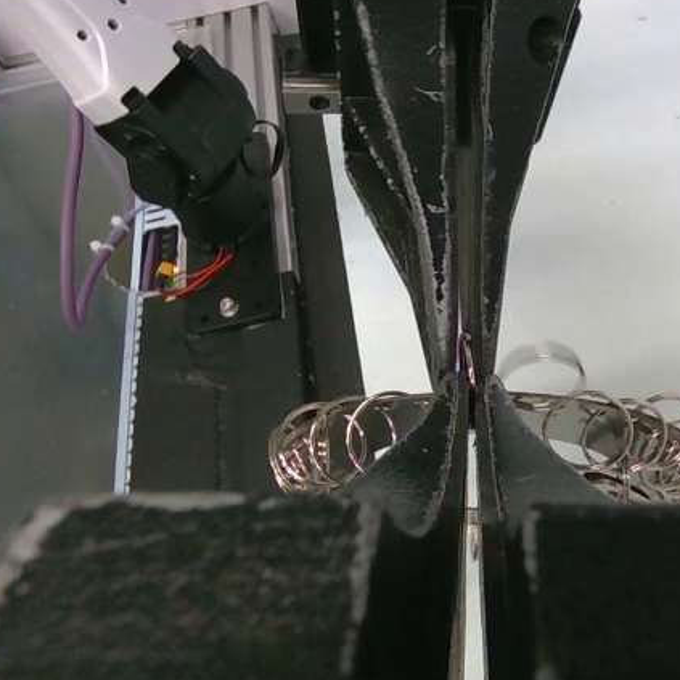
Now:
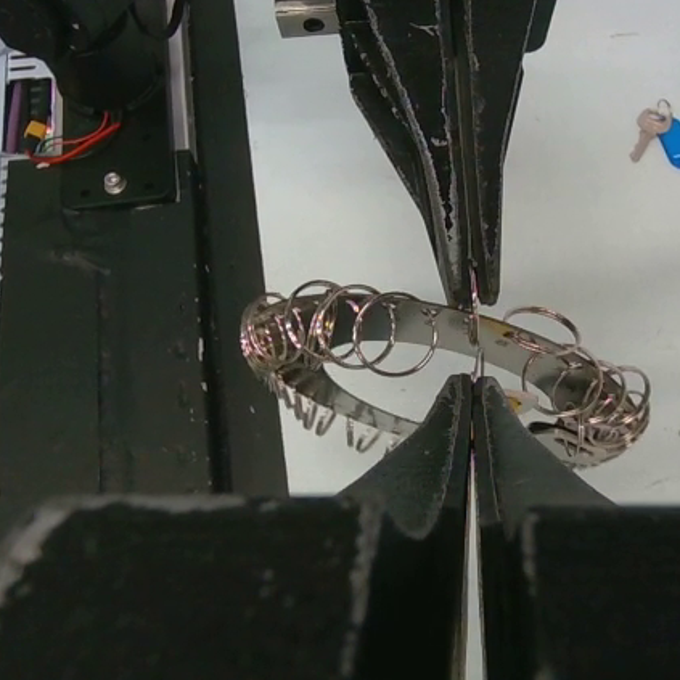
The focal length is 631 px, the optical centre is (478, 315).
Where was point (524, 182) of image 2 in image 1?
[607, 264]
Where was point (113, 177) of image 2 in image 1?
[227, 302]
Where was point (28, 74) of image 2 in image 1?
[160, 224]
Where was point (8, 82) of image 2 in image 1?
[145, 233]
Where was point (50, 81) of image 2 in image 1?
[177, 227]
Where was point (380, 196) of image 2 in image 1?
hidden
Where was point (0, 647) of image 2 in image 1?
on the gripper
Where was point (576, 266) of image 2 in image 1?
[669, 340]
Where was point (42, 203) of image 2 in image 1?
[170, 331]
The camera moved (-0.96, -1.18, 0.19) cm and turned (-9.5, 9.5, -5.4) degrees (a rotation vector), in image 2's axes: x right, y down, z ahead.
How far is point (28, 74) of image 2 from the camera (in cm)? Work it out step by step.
In image 1: (160, 224)
Lens distortion: too large to triangulate
Depth by eye ~ 45.4 cm
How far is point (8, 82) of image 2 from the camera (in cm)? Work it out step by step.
In image 1: (145, 233)
Lens distortion: too large to triangulate
Depth by eye ~ 45.1 cm
